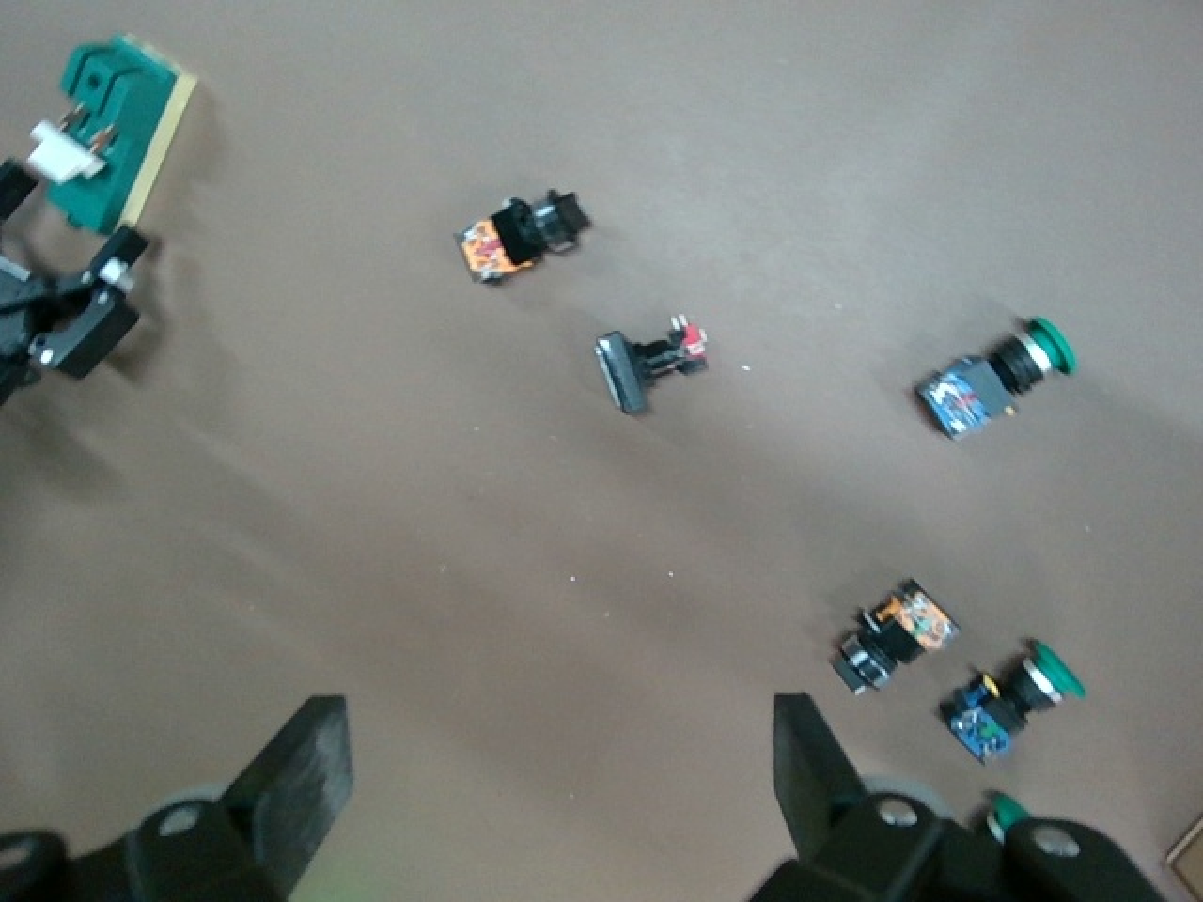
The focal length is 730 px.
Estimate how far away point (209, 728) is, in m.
0.579
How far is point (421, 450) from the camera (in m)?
0.504
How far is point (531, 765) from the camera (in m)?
0.540
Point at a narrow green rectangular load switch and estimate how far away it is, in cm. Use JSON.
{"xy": [102, 158], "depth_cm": 46.2}
